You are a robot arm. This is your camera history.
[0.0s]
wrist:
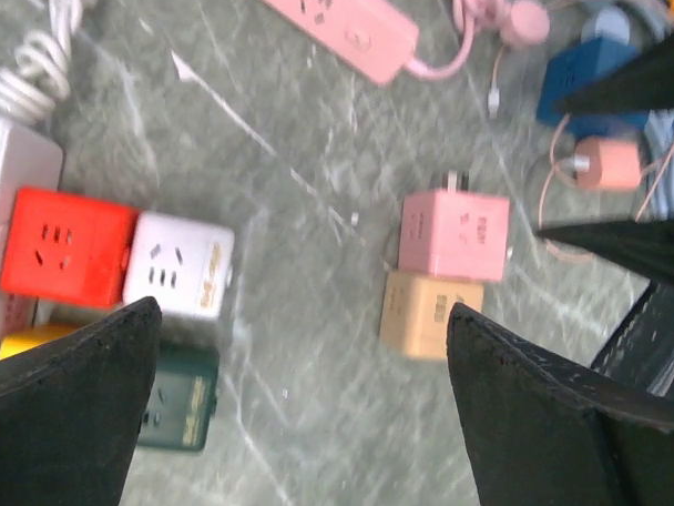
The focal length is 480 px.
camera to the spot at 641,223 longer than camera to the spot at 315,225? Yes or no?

No.

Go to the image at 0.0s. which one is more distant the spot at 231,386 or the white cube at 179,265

spot at 231,386

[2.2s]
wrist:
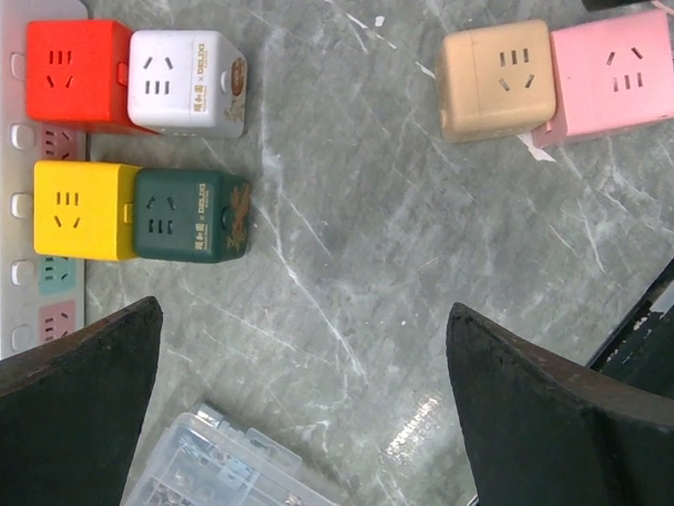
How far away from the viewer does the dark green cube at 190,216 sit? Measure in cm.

28.6

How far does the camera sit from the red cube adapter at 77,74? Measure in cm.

27.9

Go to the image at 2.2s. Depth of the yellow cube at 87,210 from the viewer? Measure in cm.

28.4

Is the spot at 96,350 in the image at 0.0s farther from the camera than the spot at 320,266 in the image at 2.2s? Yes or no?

No.

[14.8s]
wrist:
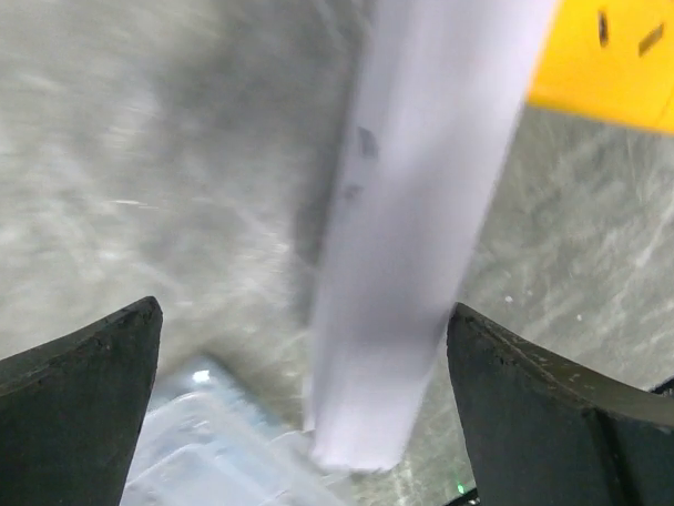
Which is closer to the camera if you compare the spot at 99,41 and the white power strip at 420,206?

white power strip at 420,206

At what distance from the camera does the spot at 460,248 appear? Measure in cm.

12.7

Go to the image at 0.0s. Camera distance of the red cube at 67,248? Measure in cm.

25.7

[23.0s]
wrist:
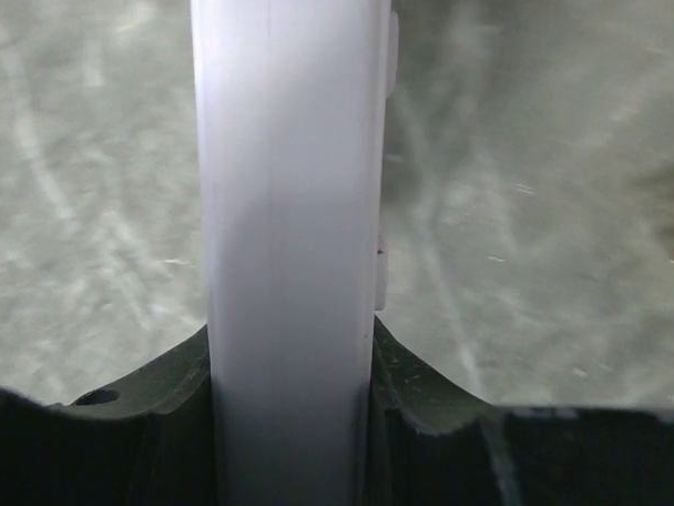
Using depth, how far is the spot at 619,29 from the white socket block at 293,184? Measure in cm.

13.9

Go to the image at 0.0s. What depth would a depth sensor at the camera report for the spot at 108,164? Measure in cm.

32.1

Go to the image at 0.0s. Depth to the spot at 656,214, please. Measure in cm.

45.2

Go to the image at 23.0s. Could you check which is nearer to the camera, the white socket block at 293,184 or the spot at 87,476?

spot at 87,476

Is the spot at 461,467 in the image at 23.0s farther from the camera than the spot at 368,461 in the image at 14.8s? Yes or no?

No.

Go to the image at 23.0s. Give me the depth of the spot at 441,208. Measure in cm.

18.4

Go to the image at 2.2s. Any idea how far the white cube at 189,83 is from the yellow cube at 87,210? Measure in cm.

9.8

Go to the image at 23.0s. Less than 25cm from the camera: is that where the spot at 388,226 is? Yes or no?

Yes.

